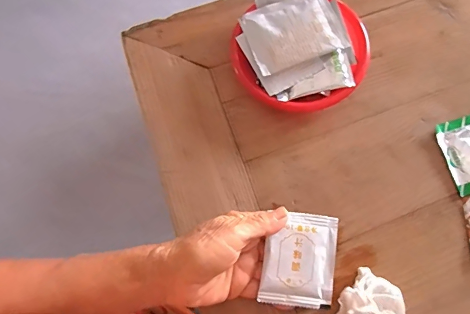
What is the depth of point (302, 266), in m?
0.35
